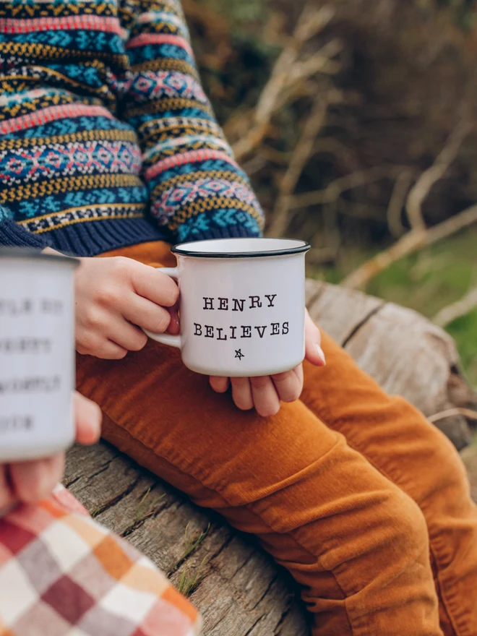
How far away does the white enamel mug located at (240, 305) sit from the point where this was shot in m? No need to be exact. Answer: around 0.54 metres
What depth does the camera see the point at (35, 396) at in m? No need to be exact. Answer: around 0.43 metres
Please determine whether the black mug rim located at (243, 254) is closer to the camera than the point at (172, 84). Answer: yes
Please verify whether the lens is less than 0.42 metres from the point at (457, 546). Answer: no
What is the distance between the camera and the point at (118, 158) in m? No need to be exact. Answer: around 0.71 metres
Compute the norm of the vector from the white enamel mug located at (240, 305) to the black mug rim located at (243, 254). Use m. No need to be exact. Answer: around 0.03 metres
